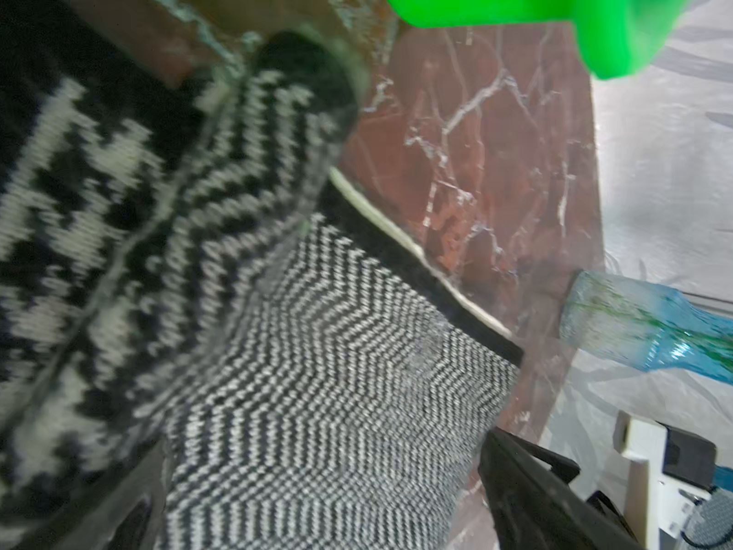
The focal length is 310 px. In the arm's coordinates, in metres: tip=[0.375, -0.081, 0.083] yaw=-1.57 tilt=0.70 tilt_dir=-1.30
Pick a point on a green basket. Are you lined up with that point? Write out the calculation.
Green basket: pixel (622, 29)
Where the gripper would land if lowered straight down: (242, 361)
Error right in the picture ≈ 0.083 m
Error up in the picture ≈ 0.112 m
Picture right, in the arm's axes = (cos(yaw), sin(yaw)) = (cos(-1.57), sin(-1.57)) = (0.001, -1.000)
Picture up, in the arm's axes = (-sin(yaw), cos(yaw)) = (1.000, 0.001)
Move = error right × picture right + error up × picture up = 0.083 × (0.001, -1.000) + 0.112 × (1.000, 0.001) = (0.112, -0.083) m
New position = tip + move = (0.375, -0.081) + (0.112, -0.083) = (0.487, -0.164) m
Distance to move = √(0.112² + (-0.083)²) = 0.139 m
Lined up (within 0.02 m)? 0.139 ≥ 0.02, so no
